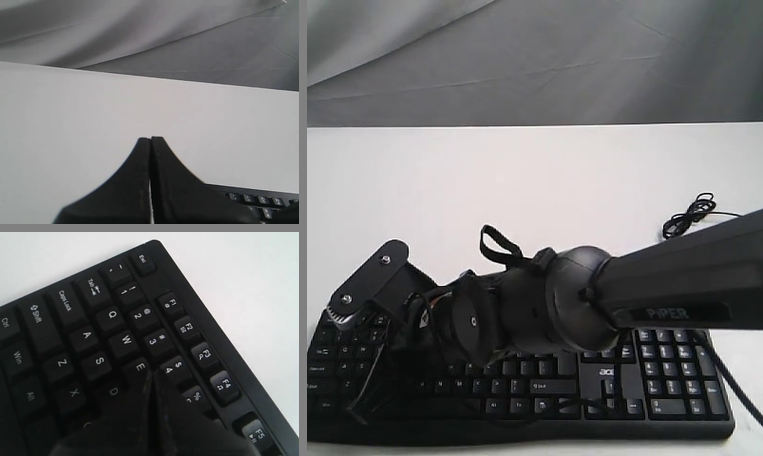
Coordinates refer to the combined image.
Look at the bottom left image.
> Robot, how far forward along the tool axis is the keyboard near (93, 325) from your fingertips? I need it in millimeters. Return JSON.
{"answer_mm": 35}
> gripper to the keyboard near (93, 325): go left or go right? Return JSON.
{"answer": "left"}
